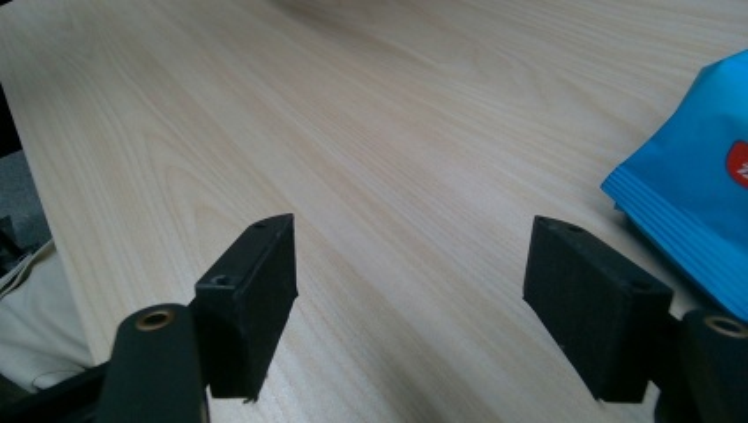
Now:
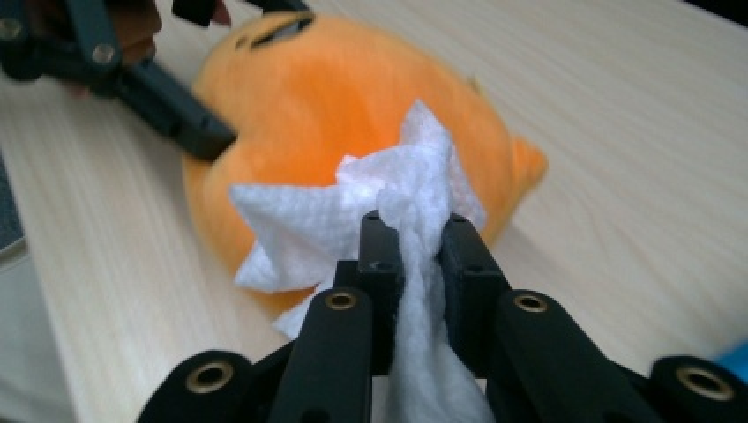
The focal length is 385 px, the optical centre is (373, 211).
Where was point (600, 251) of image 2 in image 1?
[540, 102]
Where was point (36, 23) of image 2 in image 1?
out of view
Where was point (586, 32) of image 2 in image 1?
out of view
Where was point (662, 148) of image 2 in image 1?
out of view
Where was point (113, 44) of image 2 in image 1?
moved
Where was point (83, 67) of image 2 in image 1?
moved
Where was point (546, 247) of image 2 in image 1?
[481, 111]
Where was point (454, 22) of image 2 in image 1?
out of view
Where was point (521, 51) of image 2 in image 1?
out of view
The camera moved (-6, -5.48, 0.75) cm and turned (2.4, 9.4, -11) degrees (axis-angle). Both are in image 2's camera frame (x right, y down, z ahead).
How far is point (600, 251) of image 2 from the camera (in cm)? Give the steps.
In image 1: (540, 102)
Lens distortion: small
Without the rotation = (540, 102) rotated by (-2.4, -9.4, 11) degrees = (483, 151)
Disparity in x = 483 − 600 = -117 px
Pixels from centre = 483 − 373 = 110 px
Depth = (focal length × move right − pixels from centre × move ahead) ÷ disparity = (385 × (-6) − 110 × 0.75) ÷ (-117) = (-2310 − 82.5) ÷ (-117) = -2392.5 ÷ (-117) = 20.4 cm
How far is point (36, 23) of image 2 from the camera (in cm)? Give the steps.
In image 1: out of view, so can't triangulate
Estimated depth ≈ 12.6 cm
